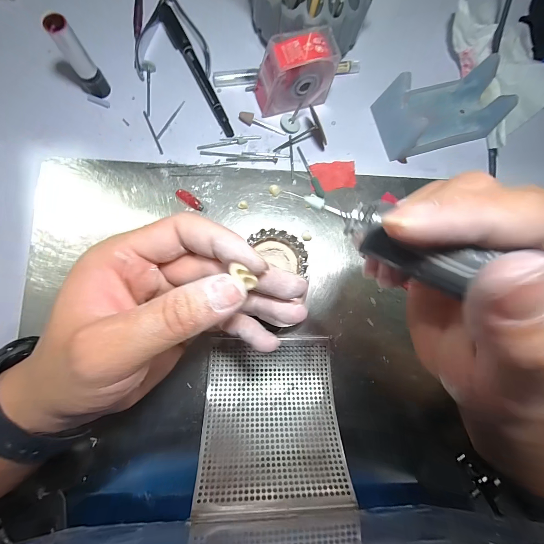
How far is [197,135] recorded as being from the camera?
0.812 ft

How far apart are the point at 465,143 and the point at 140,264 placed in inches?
12.35

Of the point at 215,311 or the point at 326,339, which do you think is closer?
the point at 215,311

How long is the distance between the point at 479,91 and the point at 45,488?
49.0 centimetres

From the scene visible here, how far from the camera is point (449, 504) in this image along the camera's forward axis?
0.19m

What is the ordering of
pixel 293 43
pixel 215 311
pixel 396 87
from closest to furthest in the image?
pixel 215 311 < pixel 293 43 < pixel 396 87

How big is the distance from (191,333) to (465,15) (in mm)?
369

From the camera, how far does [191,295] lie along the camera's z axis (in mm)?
116

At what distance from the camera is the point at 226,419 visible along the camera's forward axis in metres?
0.20

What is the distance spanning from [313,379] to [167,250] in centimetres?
15.4

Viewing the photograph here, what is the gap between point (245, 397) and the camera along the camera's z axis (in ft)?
0.68

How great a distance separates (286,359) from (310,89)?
0.768 ft

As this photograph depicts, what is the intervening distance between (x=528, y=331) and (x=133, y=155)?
11.03 inches

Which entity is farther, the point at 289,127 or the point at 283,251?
the point at 289,127

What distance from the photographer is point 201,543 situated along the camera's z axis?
149 mm

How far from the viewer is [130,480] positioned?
0.760ft

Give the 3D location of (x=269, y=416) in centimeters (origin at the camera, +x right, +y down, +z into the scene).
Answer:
(-0.2, 10.8, 20.0)

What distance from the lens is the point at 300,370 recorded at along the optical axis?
21.8 centimetres

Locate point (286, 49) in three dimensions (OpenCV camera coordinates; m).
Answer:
(0.011, -0.173, 0.210)

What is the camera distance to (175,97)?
250 millimetres

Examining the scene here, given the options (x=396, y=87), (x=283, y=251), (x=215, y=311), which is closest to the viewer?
(x=215, y=311)

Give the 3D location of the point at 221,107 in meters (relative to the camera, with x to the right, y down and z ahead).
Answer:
(-0.046, -0.150, 0.246)

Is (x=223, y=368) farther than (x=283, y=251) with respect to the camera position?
Yes
